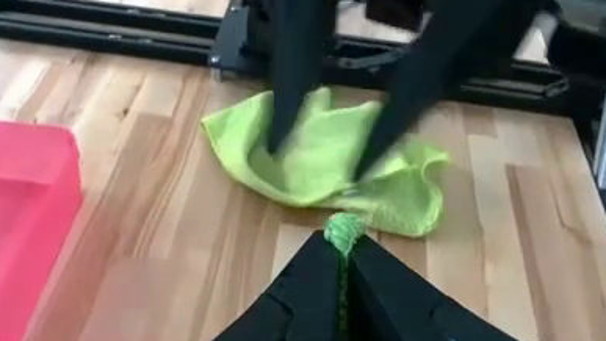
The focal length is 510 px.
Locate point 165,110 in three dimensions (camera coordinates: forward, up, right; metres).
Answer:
(0.499, 0.059, -0.136)

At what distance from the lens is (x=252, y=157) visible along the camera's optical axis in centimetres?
46.1

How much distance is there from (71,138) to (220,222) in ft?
0.442

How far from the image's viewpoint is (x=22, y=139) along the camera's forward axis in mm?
406

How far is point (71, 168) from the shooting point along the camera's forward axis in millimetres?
391

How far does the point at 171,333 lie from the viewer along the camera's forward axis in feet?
1.171

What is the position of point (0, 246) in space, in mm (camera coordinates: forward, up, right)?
(387, -58, -233)

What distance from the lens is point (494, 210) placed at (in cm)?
45.2

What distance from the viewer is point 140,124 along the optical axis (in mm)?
486

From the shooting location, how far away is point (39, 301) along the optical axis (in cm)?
36.7

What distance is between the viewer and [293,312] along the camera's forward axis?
68 mm

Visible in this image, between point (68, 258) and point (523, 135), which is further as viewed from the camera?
point (523, 135)

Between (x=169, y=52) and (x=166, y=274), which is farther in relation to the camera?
(x=169, y=52)

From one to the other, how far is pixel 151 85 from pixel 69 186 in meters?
0.162

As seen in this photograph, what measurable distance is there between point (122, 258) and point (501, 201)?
32.9 cm

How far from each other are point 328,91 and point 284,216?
156mm

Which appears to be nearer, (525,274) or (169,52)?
(525,274)

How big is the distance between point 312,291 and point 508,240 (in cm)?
40.0

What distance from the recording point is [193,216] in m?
0.424

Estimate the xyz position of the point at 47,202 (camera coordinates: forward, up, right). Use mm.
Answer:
(360, -23, -182)
